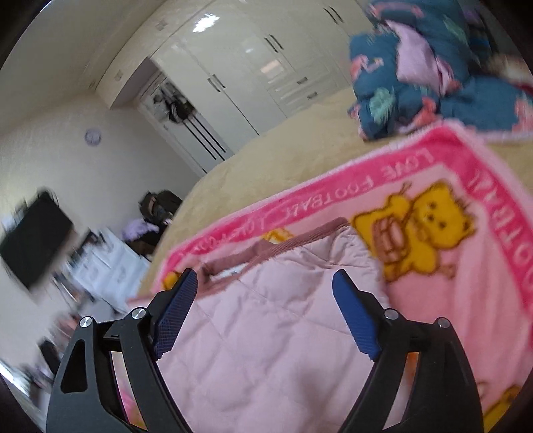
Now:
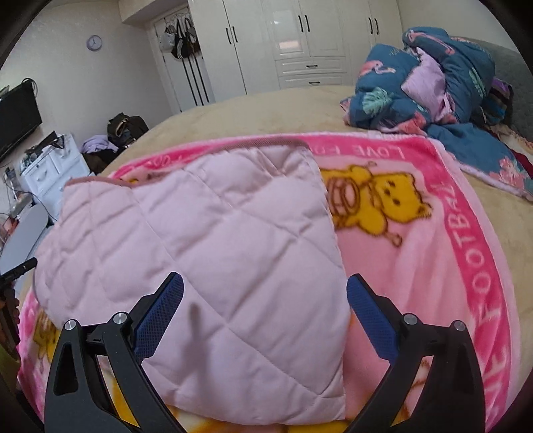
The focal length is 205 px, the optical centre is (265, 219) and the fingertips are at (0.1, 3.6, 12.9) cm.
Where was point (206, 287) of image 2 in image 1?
[298, 397]
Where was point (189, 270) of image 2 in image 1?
[281, 385]
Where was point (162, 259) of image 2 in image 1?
[254, 378]
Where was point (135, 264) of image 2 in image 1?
[232, 385]
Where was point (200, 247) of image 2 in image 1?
[286, 361]
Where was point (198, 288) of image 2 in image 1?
[292, 398]
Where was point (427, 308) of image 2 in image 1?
[484, 332]
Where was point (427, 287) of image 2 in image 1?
[483, 311]
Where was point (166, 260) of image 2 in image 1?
[258, 379]
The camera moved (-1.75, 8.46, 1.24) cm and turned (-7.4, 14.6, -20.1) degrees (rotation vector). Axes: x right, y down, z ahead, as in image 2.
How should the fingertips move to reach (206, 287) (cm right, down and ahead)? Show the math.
Same point in image 1: (298, 397)
Lens distortion: too large to triangulate
Depth ≈ 13.5 cm
Right of the camera ≈ -4.1 cm
Down from the camera ≈ 4.8 cm
From the fingertips = (right, down, depth) - fingertips = (-4.1, 4.8, 13.5) - (0.1, 3.6, 12.9) = (-4.2, 1.2, 0.6) cm
Would closing now pinch that exact spot? maybe
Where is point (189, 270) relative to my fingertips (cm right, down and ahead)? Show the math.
Same point in image 1: (281, 385)
Lens distortion: too large to triangulate
Depth ≈ 14.6 cm
Right of the camera ≈ -5.8 cm
Down from the camera ≈ 3.9 cm
From the fingertips = (right, down, depth) - fingertips = (-5.8, 3.9, 14.6) - (0.1, 3.6, 12.9) = (-5.9, 0.3, 1.7) cm
Would closing now pinch that exact spot? no
